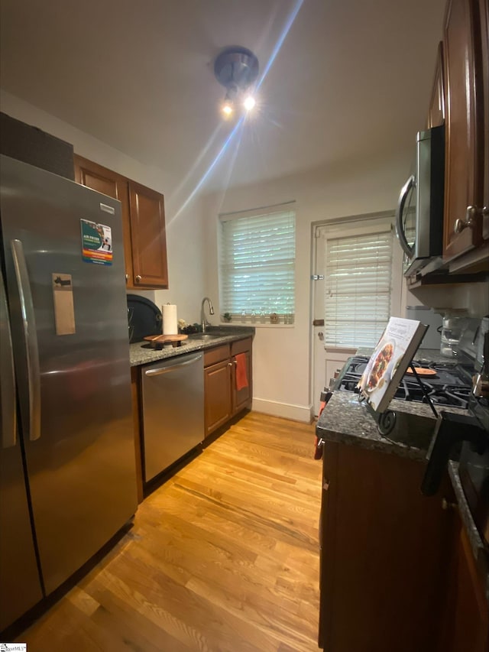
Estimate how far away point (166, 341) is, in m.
2.07
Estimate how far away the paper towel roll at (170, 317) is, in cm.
220.1
